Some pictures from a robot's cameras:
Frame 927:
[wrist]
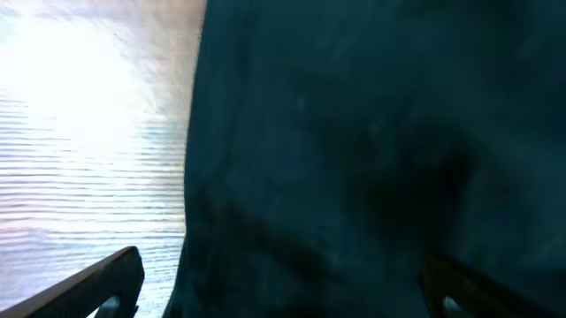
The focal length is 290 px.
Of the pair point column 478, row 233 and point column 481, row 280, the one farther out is point column 478, row 233.
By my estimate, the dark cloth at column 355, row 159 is 15.0 cm from the camera.
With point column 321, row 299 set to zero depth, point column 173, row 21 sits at -2.5 cm.
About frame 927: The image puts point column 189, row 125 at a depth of 13.7 cm.
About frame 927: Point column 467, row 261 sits 16.4 cm from the camera.
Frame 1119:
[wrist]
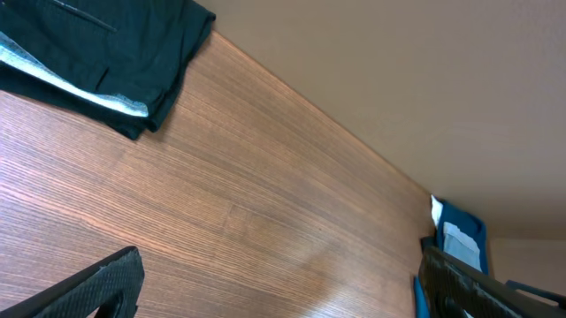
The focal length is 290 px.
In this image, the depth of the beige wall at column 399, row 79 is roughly 50.7 cm.
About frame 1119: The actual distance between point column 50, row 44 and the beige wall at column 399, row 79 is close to 50.1 cm.
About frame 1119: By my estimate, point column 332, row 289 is 50.0 cm from the camera.
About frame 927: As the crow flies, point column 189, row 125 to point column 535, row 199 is 19.9 cm.
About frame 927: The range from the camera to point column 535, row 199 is 16.7 cm.
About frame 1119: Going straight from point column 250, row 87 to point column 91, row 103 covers 26.4 cm.
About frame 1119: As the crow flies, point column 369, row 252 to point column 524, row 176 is 41.2 cm.
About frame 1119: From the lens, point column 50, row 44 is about 31.5 cm away.
